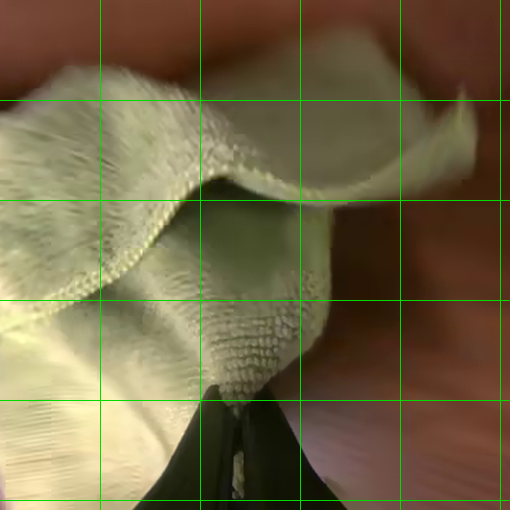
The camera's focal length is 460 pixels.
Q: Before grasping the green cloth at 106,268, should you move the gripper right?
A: No.
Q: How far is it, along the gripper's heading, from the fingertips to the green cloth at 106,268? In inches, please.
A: 3.2 inches.
